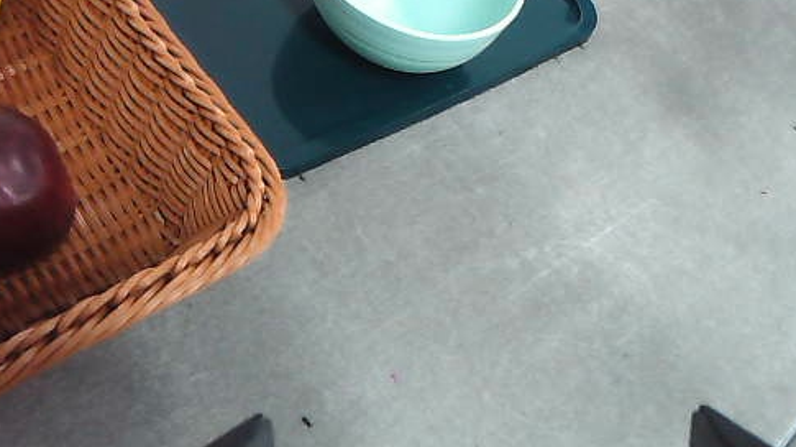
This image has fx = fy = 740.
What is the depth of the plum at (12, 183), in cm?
26.5
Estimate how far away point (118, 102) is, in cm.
32.3
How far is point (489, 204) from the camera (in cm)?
40.5
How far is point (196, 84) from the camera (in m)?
0.301
